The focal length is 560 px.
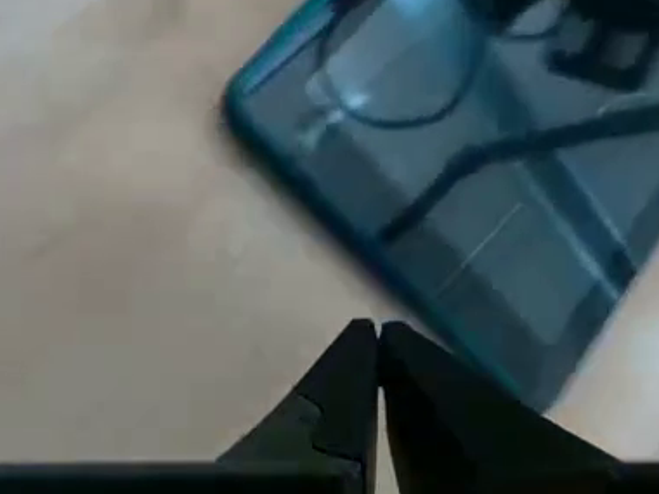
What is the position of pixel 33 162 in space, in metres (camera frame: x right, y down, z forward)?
(-0.056, -0.016, 0.106)

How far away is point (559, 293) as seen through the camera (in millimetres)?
146

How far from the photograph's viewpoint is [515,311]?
0.461 ft

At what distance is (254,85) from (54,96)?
1.50 inches

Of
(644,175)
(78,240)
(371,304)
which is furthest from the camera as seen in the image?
(644,175)

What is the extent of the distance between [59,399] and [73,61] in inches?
2.52

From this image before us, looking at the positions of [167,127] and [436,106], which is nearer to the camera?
[167,127]

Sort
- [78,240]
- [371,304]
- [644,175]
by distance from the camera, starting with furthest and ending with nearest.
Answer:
[644,175] > [371,304] > [78,240]

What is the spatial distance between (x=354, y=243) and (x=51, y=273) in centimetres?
6.0

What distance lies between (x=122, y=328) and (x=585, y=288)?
0.381ft

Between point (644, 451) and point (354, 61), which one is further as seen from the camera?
point (644, 451)

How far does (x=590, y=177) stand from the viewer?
0.485 feet

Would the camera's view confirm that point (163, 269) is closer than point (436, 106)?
Yes

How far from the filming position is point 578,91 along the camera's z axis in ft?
0.476

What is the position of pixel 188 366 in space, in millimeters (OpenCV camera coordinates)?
(-28, 24, 112)

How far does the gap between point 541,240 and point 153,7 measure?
0.345 ft

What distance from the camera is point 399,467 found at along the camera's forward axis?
0.087 metres

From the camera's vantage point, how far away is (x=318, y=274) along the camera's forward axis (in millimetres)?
121

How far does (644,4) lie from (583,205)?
0.059 meters

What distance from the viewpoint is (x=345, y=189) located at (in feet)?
0.401

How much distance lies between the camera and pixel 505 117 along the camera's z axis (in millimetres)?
137

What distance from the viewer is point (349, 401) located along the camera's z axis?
0.069 meters

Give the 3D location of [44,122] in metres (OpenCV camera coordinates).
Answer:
(-0.054, -0.024, 0.106)
